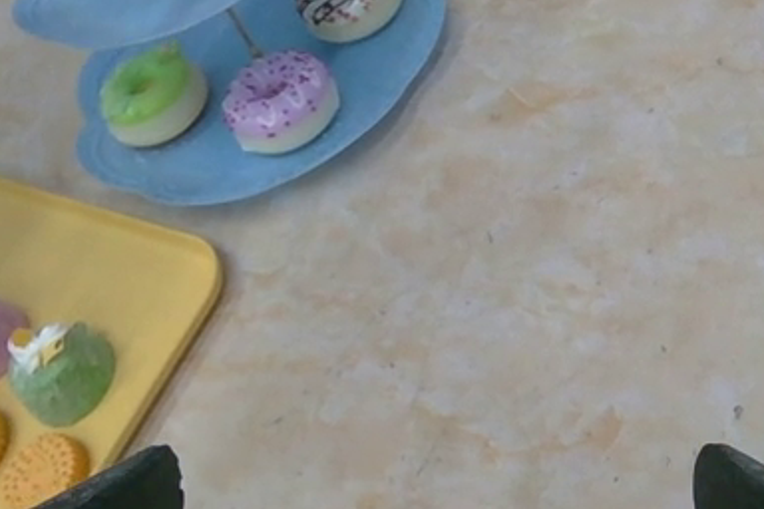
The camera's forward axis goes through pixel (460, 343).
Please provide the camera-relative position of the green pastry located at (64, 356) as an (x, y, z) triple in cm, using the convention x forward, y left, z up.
[45.4, 21.0, -0.7]
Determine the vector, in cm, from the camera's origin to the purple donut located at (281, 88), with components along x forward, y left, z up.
[50.4, 10.5, 15.0]
